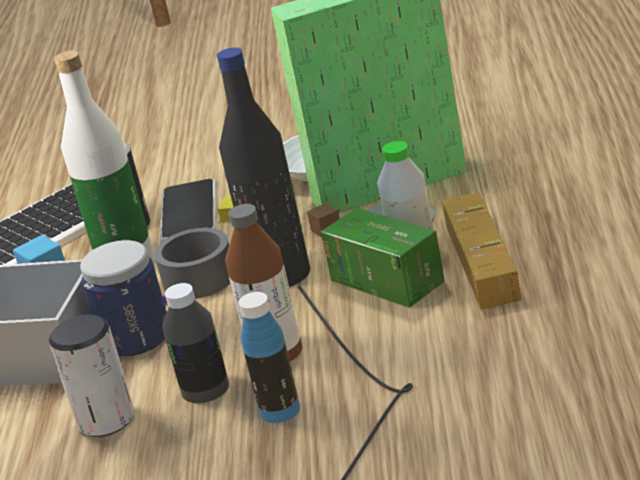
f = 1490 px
Say how far the spot at (115,255) is from the box located at (383,256).
=> About 0.31 metres.
Range to the spot at (549,202)?
=> The spot at (549,202) sits about 1.90 metres away.
Depth of the bottle located at (193,347) from the viewer?
=> The camera is 1.62 metres from the bottle located at (193,347).
